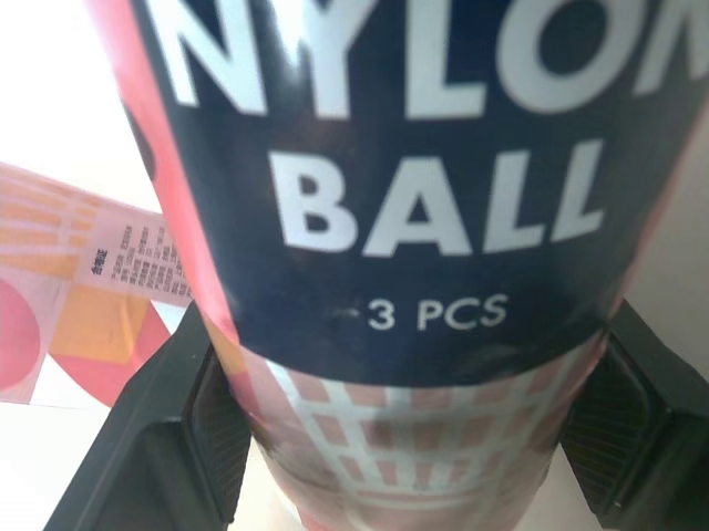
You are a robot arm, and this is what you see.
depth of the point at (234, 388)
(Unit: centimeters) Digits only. 6.4
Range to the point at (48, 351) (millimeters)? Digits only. 114
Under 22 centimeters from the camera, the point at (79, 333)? yes
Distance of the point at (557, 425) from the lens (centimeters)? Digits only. 6.3
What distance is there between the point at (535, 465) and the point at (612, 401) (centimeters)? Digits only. 1.5
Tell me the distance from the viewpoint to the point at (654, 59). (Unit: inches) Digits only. 1.5
